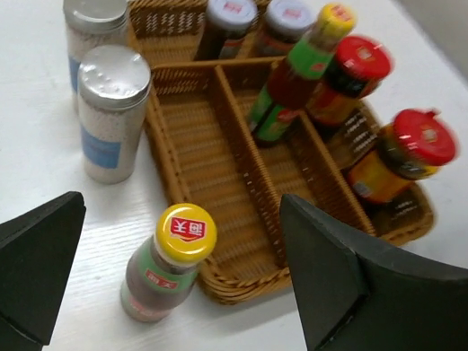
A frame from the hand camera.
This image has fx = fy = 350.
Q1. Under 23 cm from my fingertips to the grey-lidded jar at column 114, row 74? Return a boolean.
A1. True

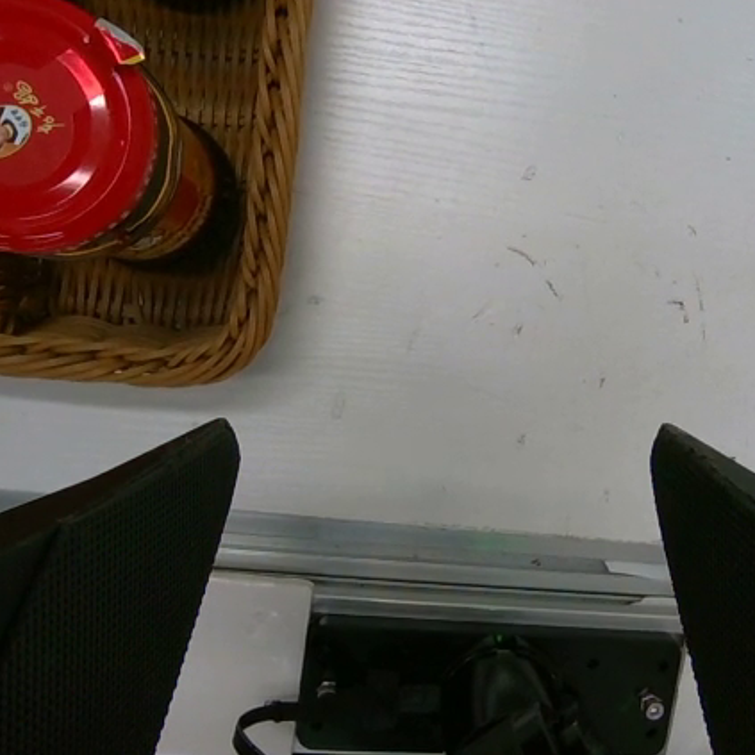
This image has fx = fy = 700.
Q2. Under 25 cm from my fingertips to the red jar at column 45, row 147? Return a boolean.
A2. True

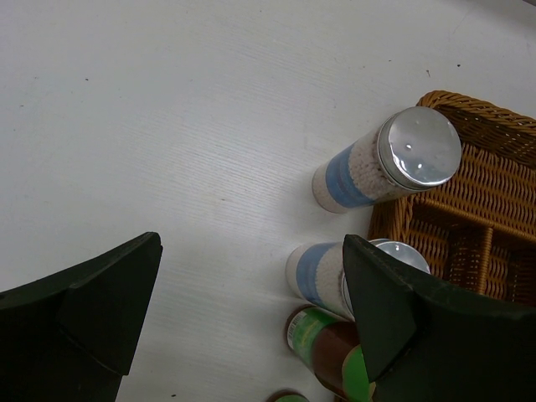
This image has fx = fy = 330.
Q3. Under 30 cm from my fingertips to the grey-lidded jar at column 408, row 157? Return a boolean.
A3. True

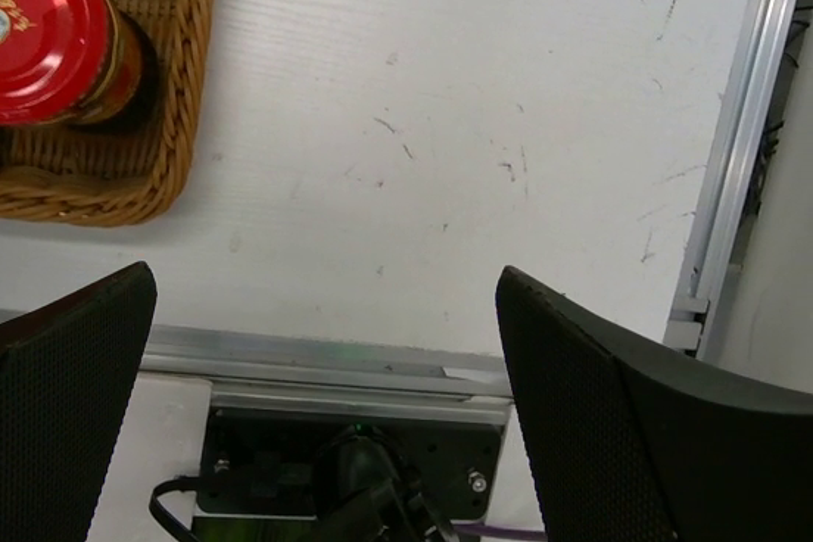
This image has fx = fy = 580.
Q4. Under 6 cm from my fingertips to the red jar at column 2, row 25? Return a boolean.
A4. False

